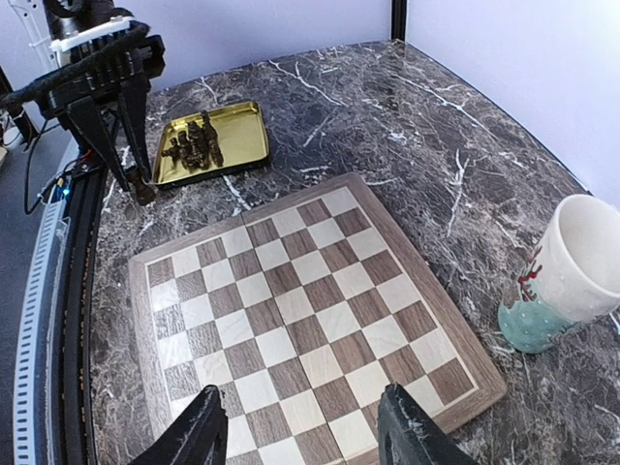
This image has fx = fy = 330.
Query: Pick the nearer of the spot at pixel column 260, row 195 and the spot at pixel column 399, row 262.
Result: The spot at pixel column 399, row 262
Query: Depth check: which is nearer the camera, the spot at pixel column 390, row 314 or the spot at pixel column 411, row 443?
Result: The spot at pixel column 411, row 443
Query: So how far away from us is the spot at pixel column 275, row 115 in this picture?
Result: 53.6 centimetres
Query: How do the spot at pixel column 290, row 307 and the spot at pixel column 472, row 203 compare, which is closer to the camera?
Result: The spot at pixel column 290, row 307
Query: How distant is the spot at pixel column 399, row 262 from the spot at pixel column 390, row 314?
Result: 5.5 centimetres
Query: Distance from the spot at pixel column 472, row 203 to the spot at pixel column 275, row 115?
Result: 34.2 centimetres
